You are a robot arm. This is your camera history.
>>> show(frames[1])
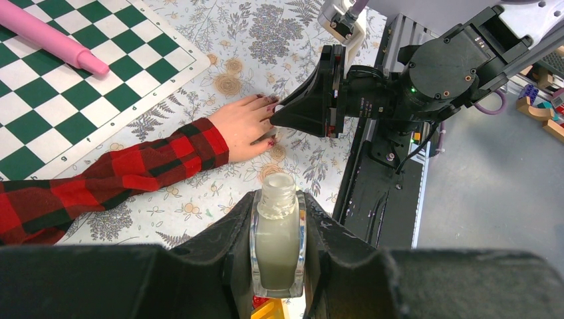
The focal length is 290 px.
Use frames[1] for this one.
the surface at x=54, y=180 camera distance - 31.9 centimeters
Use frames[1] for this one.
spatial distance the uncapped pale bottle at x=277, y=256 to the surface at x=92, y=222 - 34.1 centimeters
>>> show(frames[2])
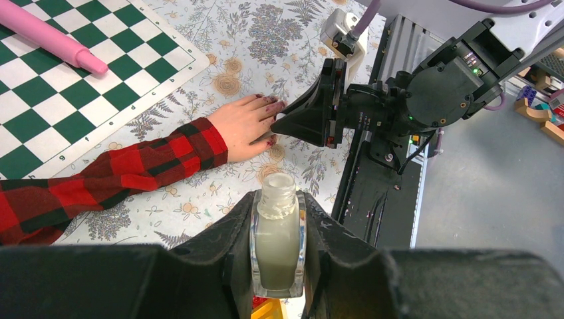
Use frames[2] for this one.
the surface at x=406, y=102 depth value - 26.8 centimeters
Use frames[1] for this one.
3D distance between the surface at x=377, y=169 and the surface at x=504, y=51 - 24.1 centimeters
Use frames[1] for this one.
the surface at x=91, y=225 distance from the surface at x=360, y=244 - 37.2 centimeters
